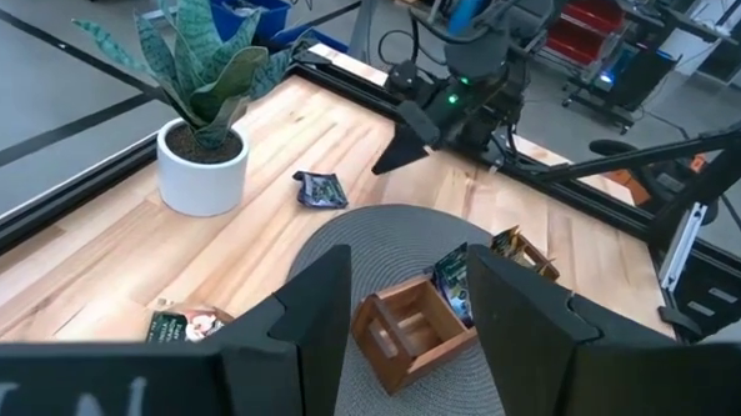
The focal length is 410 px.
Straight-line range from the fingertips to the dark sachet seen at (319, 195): 44cm.
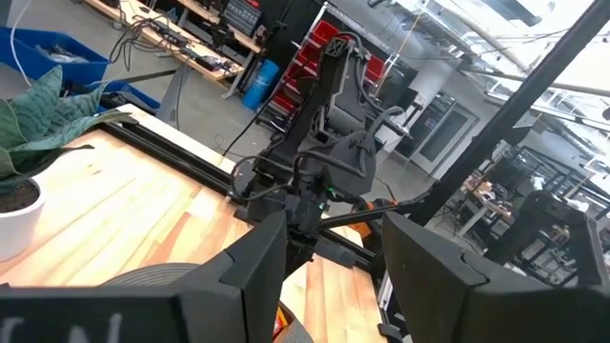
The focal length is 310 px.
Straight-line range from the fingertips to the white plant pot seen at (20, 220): 40cm.
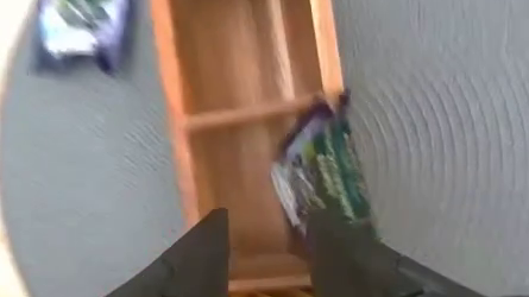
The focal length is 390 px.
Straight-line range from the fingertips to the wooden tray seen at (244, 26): 13cm.
